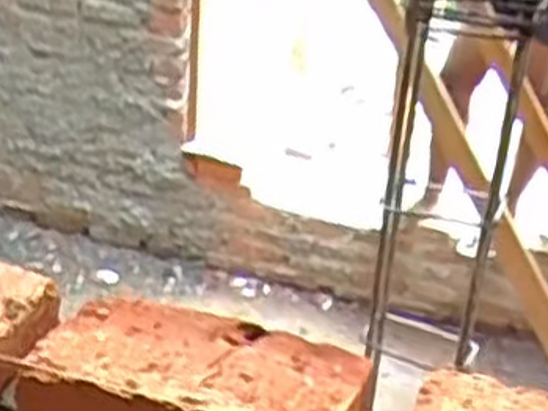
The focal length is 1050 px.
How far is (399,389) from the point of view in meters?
2.722

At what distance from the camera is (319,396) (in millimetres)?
599

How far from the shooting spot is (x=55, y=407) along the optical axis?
2.009 feet

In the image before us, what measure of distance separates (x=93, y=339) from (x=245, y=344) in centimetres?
9.4

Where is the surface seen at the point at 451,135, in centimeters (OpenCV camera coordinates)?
(32.7, -12.8, 192.8)

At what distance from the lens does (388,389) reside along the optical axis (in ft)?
9.020

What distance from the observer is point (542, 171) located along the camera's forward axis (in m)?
2.618

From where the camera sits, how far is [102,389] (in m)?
0.596

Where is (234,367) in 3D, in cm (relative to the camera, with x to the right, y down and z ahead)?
(-2.3, 9.6, 61.6)

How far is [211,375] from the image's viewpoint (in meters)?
0.613

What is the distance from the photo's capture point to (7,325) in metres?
0.649

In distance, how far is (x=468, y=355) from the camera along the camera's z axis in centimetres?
134.8

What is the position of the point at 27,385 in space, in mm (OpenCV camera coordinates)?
(-143, 105, 612)
